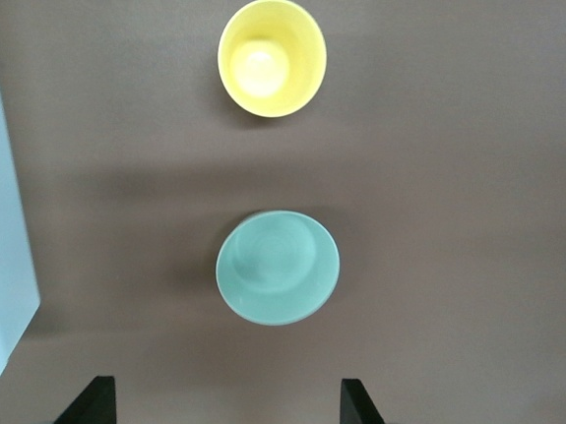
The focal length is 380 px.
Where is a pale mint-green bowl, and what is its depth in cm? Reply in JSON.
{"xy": [278, 265], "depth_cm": 42.1}
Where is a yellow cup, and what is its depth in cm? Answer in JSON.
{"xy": [272, 48], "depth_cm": 33.6}
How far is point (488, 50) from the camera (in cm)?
36.1
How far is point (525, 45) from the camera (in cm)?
36.3
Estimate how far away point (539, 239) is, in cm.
44.5
